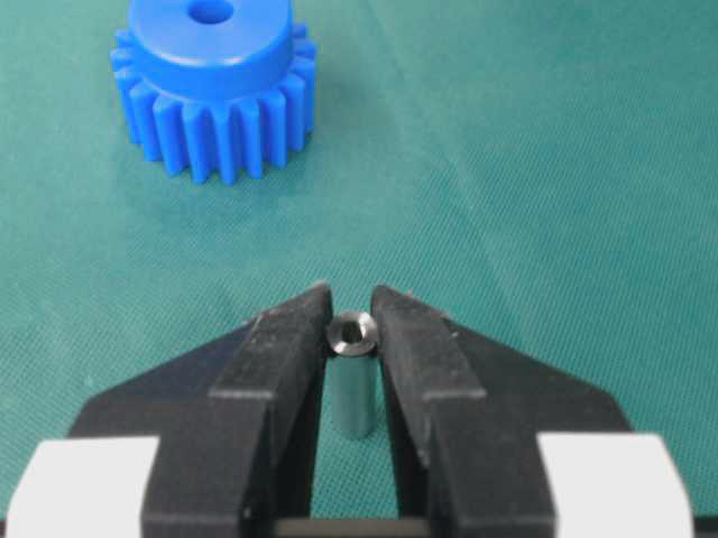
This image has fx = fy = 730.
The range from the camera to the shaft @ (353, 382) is 15.1 centimeters.
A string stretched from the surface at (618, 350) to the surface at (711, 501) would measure 4.8 centimeters.
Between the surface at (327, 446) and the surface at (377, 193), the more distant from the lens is the surface at (377, 193).
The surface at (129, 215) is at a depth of 23.0 centimeters.
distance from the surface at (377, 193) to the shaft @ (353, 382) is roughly 10.5 centimeters
